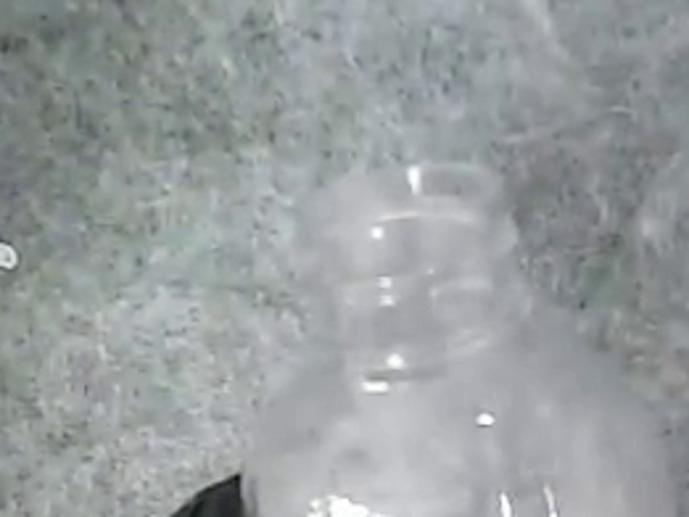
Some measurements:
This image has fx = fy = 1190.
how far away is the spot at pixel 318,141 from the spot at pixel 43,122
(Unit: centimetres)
4 centimetres
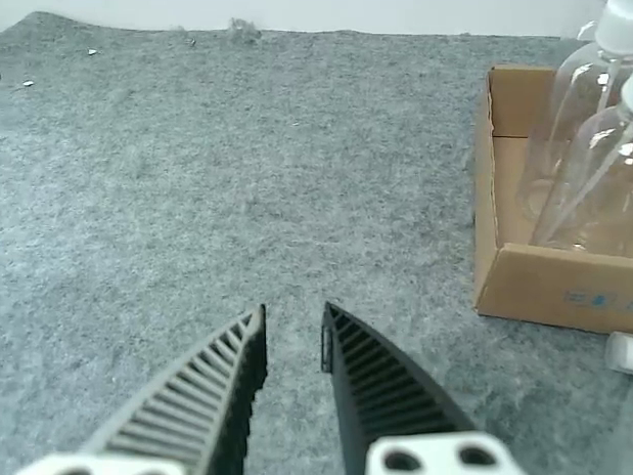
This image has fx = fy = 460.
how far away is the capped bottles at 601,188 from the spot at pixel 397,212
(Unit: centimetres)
12 centimetres
